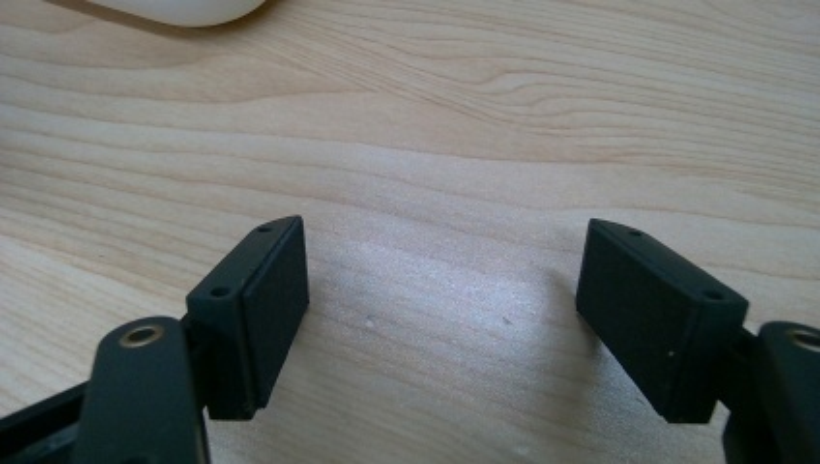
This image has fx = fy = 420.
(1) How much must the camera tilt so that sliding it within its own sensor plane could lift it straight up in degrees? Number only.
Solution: 62
